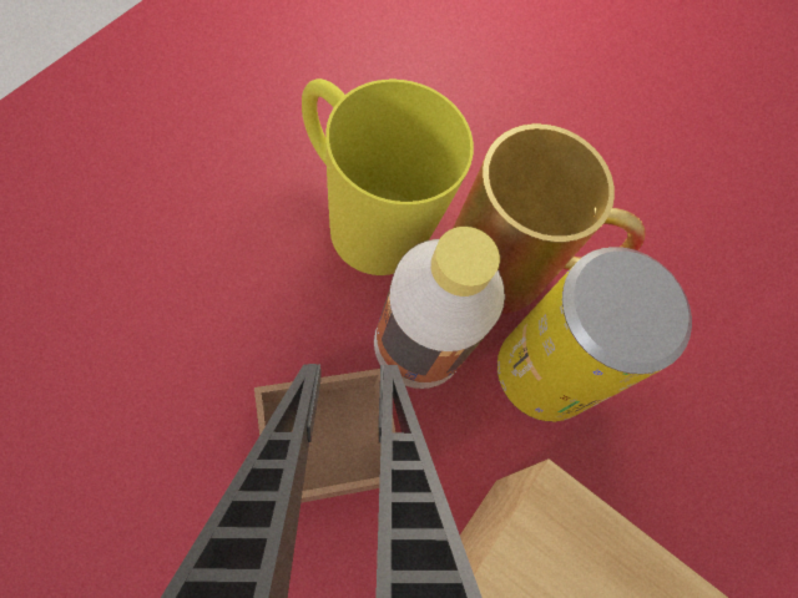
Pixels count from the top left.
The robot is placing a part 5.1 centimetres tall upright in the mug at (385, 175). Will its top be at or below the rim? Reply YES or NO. YES
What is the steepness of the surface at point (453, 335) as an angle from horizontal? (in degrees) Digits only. 59
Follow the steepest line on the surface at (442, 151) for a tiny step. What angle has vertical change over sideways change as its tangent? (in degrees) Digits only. 86
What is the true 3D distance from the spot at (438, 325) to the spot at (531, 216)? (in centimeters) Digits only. 15.8
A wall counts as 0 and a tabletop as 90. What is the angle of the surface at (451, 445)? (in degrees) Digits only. 90
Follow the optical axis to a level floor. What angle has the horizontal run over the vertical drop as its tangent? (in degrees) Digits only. 23
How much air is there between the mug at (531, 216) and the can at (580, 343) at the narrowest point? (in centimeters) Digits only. 1.2
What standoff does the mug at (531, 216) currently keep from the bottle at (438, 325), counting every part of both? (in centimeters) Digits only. 1.5
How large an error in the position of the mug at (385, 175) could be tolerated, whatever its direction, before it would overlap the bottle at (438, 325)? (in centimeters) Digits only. 1.6
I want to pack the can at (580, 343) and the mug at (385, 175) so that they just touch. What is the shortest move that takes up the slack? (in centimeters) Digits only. 7.3
